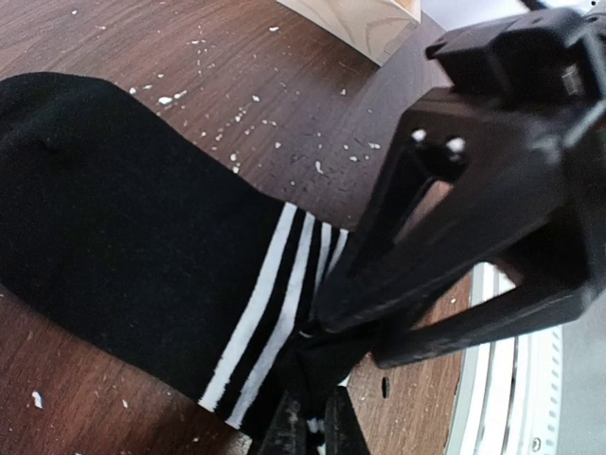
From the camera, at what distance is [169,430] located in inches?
2.99

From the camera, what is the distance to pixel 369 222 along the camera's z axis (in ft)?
0.321

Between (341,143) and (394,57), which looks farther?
(394,57)

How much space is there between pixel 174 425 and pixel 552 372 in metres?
0.253

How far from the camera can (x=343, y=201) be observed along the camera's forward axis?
0.143 m

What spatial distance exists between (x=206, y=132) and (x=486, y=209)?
0.354 ft

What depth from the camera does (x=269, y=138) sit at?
137mm

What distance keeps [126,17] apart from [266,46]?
0.084 m

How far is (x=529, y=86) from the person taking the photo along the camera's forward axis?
0.064 metres

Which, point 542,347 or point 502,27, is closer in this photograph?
point 502,27

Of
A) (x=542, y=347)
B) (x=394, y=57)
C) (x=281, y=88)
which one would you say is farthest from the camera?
(x=394, y=57)

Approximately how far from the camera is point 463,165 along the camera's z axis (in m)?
0.079

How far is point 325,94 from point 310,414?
0.524ft

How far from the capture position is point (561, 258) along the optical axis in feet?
0.261

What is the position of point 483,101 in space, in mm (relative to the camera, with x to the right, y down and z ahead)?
(48, -37, 74)

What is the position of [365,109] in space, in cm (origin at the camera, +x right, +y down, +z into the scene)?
(3.3, -7.8, 18.4)

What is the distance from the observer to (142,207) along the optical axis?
0.304 feet

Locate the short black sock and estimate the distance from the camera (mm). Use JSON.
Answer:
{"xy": [143, 228], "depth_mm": 91}
